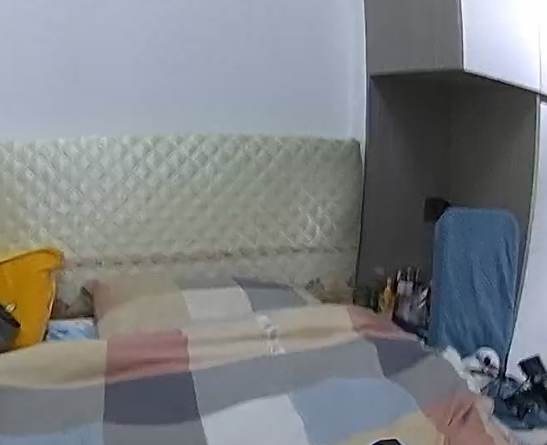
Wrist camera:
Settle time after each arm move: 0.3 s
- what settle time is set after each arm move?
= The settle time is 0.3 s.
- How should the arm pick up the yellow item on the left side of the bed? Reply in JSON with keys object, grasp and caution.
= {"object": "yellow item on the left of the bed", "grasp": "pinch a free upper edge and lift slowly", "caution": "there is a dark item in front of it, so avoid snagging that"}
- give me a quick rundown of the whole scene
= It's a bedroom with a bed against a pale wall, with a multicoloured checked cover and a cream quilted headboard. A grey and white cabinet stands on the right, with a group of bottles and a blue upright panel-like item near it. There's a yellow item at the left and some clutter at the lower right.
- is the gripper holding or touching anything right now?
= No gripper can be clearly made out in view, and nothing is visibly being held.
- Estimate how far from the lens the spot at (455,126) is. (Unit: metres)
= 1.80
